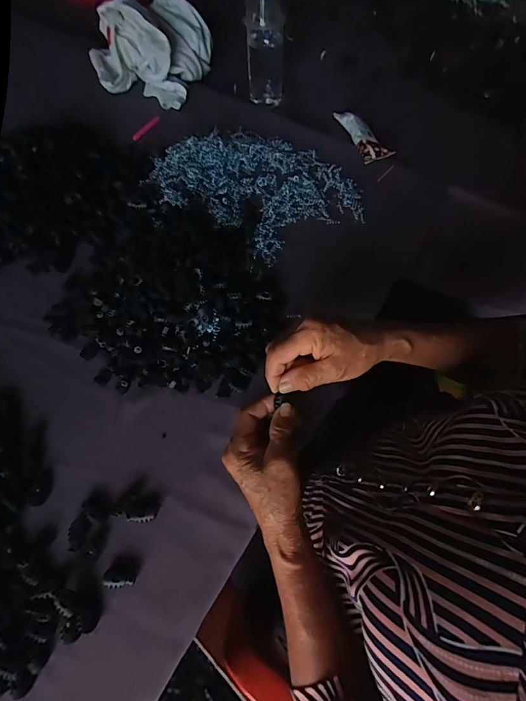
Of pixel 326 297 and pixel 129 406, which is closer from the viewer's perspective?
pixel 129 406

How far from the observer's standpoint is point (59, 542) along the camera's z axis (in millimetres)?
349

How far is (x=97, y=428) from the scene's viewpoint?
1.309ft

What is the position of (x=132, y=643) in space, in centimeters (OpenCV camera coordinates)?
(-11.5, 25.8, 32.5)

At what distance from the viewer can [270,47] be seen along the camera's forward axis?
1.928 ft

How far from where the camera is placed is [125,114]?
59.7cm

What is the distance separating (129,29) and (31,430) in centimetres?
64.9

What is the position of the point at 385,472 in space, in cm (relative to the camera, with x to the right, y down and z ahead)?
(10.6, 10.5, 31.2)

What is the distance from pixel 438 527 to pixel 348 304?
285mm

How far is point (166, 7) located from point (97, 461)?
0.770m

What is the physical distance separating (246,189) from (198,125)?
0.177 metres

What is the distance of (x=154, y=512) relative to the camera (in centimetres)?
36.2

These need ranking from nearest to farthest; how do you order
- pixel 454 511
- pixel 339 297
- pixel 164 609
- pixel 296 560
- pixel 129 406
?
pixel 454 511 → pixel 296 560 → pixel 164 609 → pixel 129 406 → pixel 339 297

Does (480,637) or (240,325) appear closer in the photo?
(480,637)

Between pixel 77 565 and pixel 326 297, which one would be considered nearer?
pixel 77 565

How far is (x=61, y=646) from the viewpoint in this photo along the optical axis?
32.2cm

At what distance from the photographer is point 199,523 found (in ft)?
1.183

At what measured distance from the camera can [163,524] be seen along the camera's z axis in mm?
358

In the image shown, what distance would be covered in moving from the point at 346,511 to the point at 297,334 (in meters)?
0.167

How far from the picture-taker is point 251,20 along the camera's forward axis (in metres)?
0.530

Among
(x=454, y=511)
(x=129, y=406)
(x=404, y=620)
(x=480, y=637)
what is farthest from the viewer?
(x=129, y=406)

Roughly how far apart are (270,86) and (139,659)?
0.831 m

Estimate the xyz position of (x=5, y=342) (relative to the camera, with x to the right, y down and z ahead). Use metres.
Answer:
(-0.312, -0.010, 0.437)
